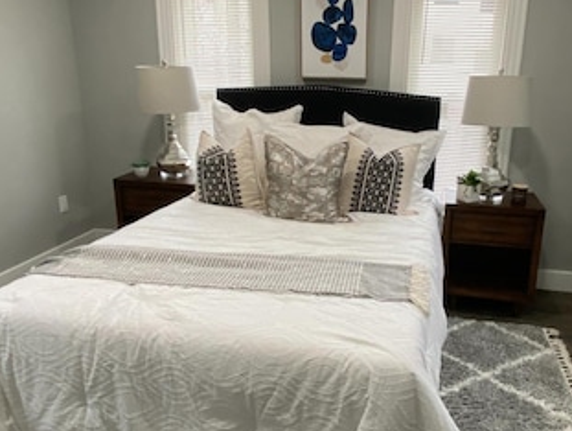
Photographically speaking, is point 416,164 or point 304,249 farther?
point 416,164

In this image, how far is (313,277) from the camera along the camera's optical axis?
1.86 metres

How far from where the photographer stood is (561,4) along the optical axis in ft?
9.27

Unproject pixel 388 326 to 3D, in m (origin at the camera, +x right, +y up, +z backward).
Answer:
(0.33, -0.34, -1.53)

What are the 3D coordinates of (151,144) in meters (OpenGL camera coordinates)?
(-0.97, 0.53, -3.86)

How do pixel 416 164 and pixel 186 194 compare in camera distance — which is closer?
pixel 416 164

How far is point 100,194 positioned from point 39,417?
8.37 ft

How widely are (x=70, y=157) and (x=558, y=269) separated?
11.8 feet

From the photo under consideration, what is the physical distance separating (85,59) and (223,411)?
3.11 meters

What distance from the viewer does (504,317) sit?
9.53 feet

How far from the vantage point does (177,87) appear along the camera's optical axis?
10.9 ft

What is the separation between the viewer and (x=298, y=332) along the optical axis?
1.52m

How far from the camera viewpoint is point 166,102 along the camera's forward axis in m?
3.34

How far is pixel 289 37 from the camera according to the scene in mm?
3370

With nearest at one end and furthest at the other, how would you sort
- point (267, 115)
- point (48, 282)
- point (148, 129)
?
point (48, 282) → point (267, 115) → point (148, 129)

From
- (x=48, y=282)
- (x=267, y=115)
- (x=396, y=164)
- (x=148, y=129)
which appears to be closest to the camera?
(x=48, y=282)

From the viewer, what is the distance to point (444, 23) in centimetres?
308

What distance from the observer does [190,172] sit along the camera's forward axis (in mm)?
3542

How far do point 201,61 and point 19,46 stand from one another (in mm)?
1113

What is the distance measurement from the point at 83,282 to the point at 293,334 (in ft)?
2.77

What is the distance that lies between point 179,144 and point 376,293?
2294 millimetres

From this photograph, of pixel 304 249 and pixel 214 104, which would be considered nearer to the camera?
pixel 304 249

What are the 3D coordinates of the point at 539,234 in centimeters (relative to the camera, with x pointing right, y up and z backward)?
(148, -11, -274)
